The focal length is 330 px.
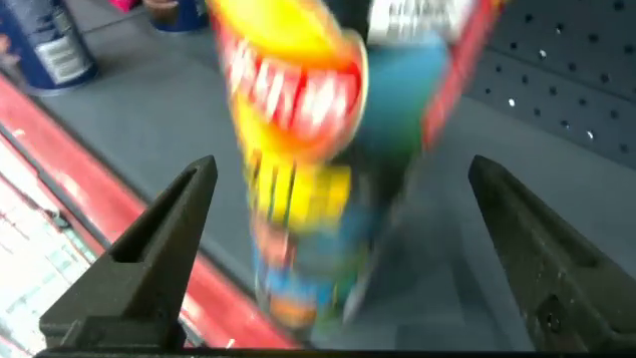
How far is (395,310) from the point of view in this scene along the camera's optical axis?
0.631ft

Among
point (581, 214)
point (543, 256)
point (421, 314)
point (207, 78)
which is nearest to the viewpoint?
point (543, 256)

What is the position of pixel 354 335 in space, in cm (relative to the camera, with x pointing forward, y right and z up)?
(18.1, 2.0, -8.6)

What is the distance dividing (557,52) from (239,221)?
11.84 inches

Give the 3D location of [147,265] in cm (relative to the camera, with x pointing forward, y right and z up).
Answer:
(7.4, -3.9, -2.0)

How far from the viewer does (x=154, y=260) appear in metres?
0.08

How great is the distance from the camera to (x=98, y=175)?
25.2 cm

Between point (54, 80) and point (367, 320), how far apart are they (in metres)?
0.33

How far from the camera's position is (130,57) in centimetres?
34.5

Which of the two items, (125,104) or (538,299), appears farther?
(125,104)

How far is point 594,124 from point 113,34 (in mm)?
503

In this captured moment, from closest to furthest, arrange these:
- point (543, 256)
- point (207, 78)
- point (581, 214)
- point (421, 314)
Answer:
point (543, 256) → point (421, 314) → point (581, 214) → point (207, 78)

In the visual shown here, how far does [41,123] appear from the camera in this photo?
28.1cm

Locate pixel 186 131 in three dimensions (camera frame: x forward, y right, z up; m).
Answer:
(0.278, -0.112, 0.040)

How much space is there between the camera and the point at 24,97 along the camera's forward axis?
0.956 feet

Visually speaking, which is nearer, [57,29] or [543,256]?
[543,256]

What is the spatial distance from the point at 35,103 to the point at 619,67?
491 mm

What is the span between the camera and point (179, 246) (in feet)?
0.29

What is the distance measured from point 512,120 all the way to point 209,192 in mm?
321

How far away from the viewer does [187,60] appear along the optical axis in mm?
351

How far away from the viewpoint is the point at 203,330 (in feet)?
0.67

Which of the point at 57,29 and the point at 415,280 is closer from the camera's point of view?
the point at 415,280

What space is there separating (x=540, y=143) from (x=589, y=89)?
0.06 metres
